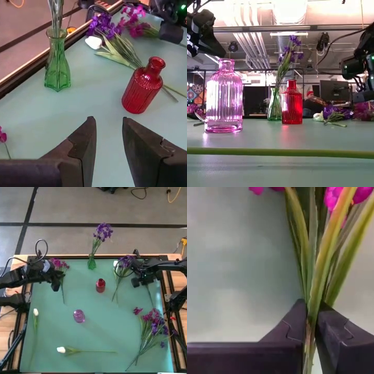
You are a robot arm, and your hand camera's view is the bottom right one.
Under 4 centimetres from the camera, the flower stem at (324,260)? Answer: no
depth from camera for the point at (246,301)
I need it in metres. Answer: 0.116 metres or so.
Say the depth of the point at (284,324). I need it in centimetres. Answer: Around 7.0 centimetres.
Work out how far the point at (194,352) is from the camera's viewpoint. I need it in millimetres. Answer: Depth: 35 millimetres.
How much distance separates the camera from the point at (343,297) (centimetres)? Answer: The point at (343,297) sits about 12.2 centimetres away.
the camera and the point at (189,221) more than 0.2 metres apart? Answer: no
